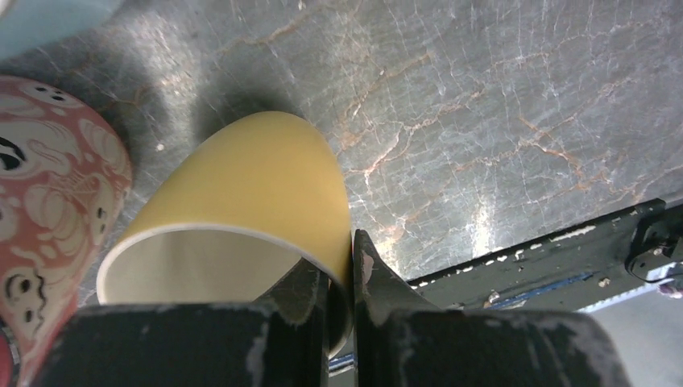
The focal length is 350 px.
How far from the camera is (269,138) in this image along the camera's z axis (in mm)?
132

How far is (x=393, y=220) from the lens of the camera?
25.4 cm

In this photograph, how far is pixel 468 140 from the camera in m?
0.24

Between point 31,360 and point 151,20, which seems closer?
point 31,360

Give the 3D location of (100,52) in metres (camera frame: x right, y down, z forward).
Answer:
(-0.116, -0.067, 0.162)

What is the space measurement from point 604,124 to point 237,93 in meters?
0.27

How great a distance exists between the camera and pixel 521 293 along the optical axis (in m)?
0.34

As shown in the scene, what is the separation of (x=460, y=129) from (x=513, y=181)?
7.0cm

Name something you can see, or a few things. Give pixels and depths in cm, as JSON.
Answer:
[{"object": "pink patterned mug", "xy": [48, 193], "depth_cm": 11.4}, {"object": "yellow mug", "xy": [242, 185], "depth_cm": 10.2}]

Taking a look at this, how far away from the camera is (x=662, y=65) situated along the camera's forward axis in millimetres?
248

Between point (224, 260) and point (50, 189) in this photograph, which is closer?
point (50, 189)

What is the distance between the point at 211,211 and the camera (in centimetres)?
9.1

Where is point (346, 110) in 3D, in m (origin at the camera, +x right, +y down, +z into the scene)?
(0.000, -0.049, 0.205)

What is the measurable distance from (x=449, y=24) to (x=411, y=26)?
23 mm

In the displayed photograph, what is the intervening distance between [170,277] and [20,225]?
1.88 inches

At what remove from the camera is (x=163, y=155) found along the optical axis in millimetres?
192

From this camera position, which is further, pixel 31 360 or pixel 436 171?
pixel 436 171

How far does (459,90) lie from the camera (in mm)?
218
